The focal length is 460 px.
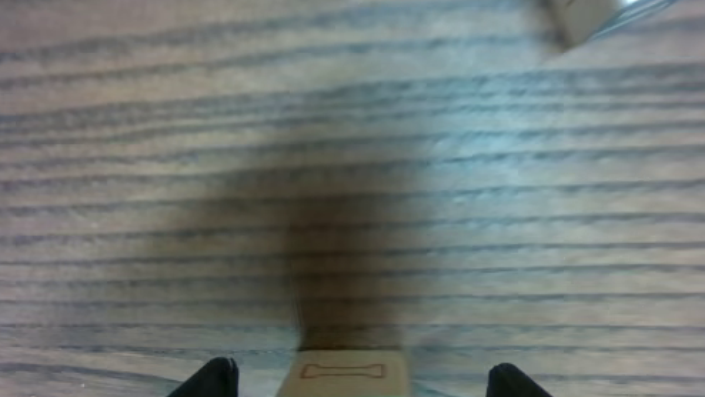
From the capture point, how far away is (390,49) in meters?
0.125

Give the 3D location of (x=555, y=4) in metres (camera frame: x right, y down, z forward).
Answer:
(0.054, -0.051, 0.122)

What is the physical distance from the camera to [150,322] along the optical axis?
5.06 inches

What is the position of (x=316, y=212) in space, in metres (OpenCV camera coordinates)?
(-0.010, 0.004, 0.126)

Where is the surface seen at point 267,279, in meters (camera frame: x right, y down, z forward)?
(-0.023, 0.022, 0.127)

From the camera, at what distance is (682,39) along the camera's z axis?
0.396ft

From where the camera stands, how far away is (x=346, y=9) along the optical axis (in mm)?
125

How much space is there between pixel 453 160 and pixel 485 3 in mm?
43

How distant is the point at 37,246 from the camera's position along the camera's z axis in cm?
13.0

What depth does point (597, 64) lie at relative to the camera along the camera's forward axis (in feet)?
0.400

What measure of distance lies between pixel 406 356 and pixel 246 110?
3.12 inches

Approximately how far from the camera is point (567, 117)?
12.2 cm

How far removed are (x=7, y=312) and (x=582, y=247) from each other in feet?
0.521

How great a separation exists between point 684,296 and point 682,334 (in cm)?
1.1

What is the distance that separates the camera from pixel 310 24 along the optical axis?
0.126m

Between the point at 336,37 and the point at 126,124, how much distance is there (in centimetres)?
6.1

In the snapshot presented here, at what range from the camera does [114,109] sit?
0.129 m

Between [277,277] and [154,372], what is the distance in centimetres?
4.3
